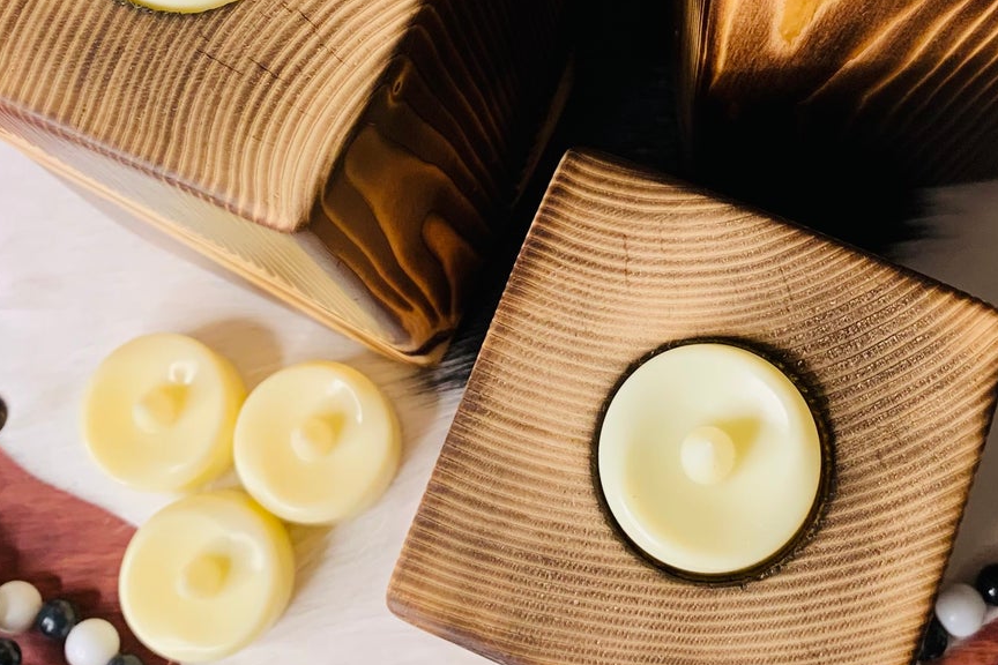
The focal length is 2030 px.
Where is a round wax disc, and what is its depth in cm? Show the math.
Pixel: (206, 575)
Edge pixels: (133, 632), (280, 522)
Apparent size = √((280 - 133)² + (632 - 522)²) = 184 px
Actual size ≈ 3.7 cm
Depth = focal length × actual size / apparent size = 2030 × 3.7 / 184 = 40.8 cm
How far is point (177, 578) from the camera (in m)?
0.406
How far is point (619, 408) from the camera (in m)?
0.341
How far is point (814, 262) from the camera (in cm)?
34.3
